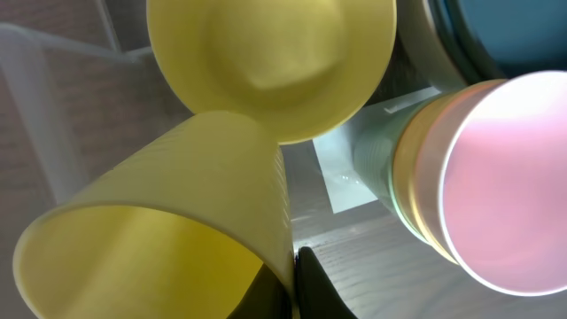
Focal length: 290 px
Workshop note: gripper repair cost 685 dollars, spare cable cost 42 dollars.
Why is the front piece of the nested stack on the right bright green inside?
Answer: It's actually pink inside, not green.
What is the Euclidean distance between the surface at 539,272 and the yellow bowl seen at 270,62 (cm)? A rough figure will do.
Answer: 17 cm
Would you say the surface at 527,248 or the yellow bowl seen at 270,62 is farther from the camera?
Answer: the yellow bowl seen at 270,62
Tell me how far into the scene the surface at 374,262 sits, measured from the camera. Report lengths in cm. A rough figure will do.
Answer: 23 cm
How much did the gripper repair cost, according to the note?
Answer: 685 dollars
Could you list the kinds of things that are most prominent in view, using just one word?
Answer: Cups
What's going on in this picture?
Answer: A yellow cup is tilted close to the camera, with the dark tips of a gripper at its rim. Another yellow cup or bowl sits behind it, and a nested stack with a pink front piece lies on the right. There is also something blue in the top right corner and a clear, see-through object on the left.
